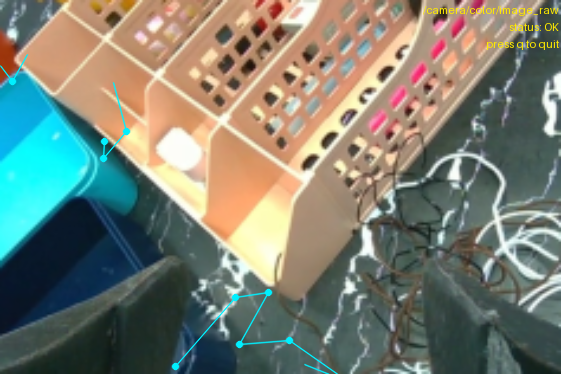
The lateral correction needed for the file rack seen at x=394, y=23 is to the right.
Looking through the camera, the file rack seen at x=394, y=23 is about 41.6cm away.
